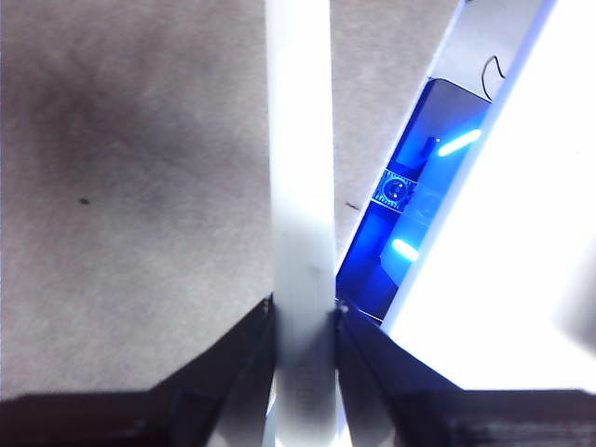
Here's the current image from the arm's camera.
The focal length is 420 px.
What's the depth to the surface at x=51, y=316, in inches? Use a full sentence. The distance between the lens and the surface at x=51, y=316 is 10.0 in.
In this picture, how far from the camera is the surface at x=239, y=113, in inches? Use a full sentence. Along the camera's viewing axis, the surface at x=239, y=113 is 10.0 in out.
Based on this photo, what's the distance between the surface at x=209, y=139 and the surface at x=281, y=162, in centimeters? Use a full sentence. The vector from the surface at x=209, y=139 to the surface at x=281, y=162 has a length of 15.4 cm.
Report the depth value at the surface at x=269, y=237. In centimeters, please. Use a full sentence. The z-distance from the camera to the surface at x=269, y=237 is 26.0 cm.
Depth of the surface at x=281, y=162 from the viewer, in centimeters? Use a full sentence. The estimated depth of the surface at x=281, y=162 from the camera is 11.3 cm.
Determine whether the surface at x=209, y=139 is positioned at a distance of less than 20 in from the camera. yes
